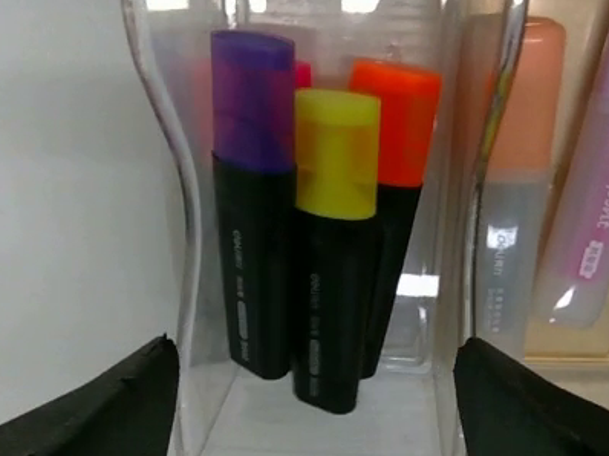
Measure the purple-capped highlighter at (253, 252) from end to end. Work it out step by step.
Actual span ≈ 10.6 cm
Edges: (253, 32), (253, 372)
Apparent span = 372 - 32 = 340 px
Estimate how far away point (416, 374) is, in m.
0.227
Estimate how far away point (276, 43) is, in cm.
15.7
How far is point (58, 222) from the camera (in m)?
0.211
